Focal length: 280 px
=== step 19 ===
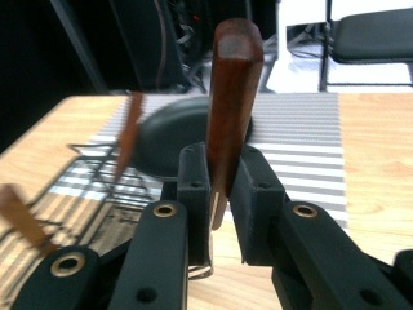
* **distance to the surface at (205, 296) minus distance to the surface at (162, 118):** -23.4 cm.
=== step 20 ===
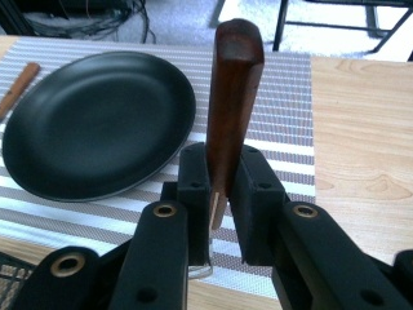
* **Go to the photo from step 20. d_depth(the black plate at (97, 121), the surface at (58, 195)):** 7.0 cm.
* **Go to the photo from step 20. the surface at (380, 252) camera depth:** 23.6 cm.
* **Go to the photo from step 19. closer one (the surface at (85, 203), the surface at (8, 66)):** The surface at (85, 203).
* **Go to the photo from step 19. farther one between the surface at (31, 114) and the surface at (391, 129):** The surface at (31, 114).
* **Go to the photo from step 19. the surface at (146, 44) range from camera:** 152.8 cm.
